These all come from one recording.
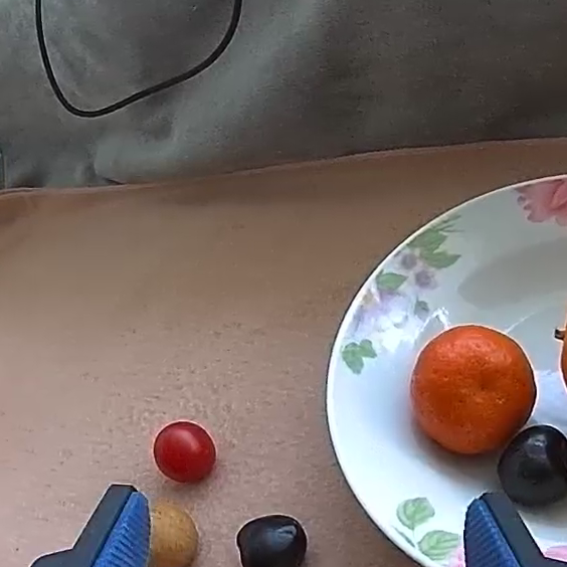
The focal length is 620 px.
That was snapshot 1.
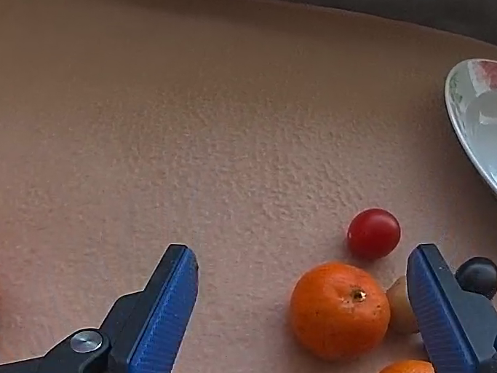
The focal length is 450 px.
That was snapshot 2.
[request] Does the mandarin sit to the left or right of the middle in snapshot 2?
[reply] right
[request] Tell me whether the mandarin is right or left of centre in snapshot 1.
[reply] right
